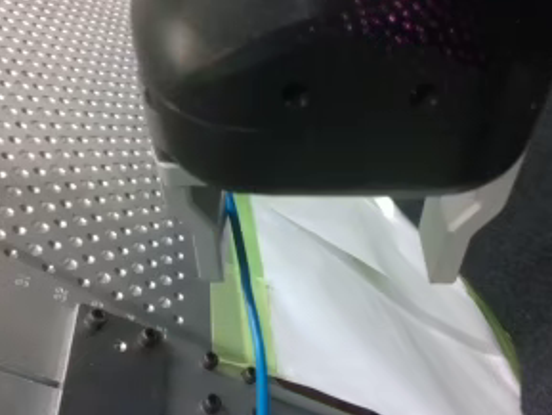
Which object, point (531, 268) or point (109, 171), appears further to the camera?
point (531, 268)

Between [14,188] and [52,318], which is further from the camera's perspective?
[14,188]

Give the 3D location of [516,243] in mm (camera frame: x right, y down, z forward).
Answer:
(309, 47, 741)

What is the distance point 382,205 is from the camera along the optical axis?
0.86m

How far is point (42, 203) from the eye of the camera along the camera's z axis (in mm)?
351

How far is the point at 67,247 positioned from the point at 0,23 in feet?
0.79

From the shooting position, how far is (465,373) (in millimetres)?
585

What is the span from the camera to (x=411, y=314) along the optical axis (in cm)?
61.4

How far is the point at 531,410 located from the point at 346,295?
9.28 inches

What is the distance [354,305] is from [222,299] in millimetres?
170

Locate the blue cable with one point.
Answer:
(253, 310)

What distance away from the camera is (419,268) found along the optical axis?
737mm

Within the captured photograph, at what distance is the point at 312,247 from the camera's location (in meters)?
0.55

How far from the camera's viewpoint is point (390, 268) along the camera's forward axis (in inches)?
26.21

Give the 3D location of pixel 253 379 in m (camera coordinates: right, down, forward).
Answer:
(-0.014, 0.104, 0.346)

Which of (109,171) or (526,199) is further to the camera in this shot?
(526,199)

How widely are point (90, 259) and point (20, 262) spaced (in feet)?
0.15

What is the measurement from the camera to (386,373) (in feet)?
1.52
